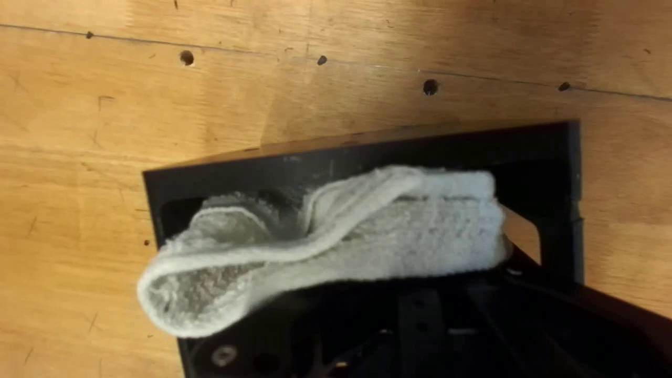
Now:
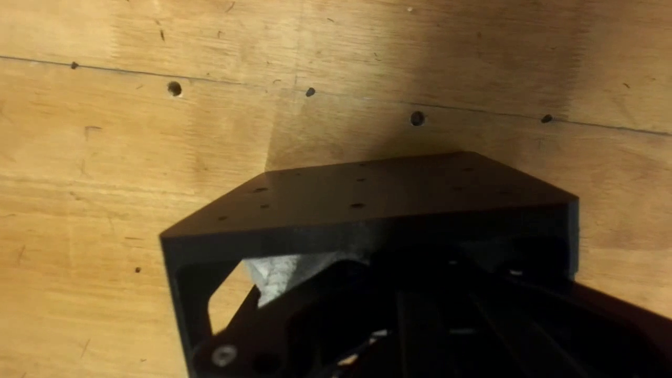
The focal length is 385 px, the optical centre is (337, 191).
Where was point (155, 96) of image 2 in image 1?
[167, 65]
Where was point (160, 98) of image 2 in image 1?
[173, 67]
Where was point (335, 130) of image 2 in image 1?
[346, 99]
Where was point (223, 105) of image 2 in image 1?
[235, 74]
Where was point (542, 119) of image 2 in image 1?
[559, 87]
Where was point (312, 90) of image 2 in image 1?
[323, 58]
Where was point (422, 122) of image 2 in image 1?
[435, 90]
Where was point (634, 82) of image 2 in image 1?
[655, 48]
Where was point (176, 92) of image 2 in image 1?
[188, 61]
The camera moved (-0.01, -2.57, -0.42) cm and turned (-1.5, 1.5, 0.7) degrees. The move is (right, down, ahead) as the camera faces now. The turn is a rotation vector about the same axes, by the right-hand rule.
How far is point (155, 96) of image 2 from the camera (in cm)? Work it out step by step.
In image 1: (167, 65)
Lens distortion: small
Without the rotation = (167, 65) rotated by (1.5, -1.5, -0.7) degrees = (152, 54)
Disparity in y = 54 - 96 = -42 px
Pixels from centre = 54 - 191 = -137 px
Depth = (focal length * move down - pixels from centre * move ahead) / disparity = (385 * (-2.57) - (-137) * (-0.42)) / (-42) = (-989.45 - 57.54) / (-42) = -1046.99 / (-42) = 24.9 cm
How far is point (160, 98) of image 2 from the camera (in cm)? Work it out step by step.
In image 1: (173, 67)
Lens distortion: small
Without the rotation = (173, 67) rotated by (1.5, -1.5, -0.7) degrees = (158, 56)
Disparity in y = 56 - 98 = -42 px
Pixels from centre = 56 - 191 = -135 px
Depth = (focal length * move down - pixels from centre * move ahead) / disparity = (385 * (-2.57) - (-135) * (-0.42)) / (-42) = (-989.45 - 56.7) / (-42) = -1046.15 / (-42) = 24.9 cm
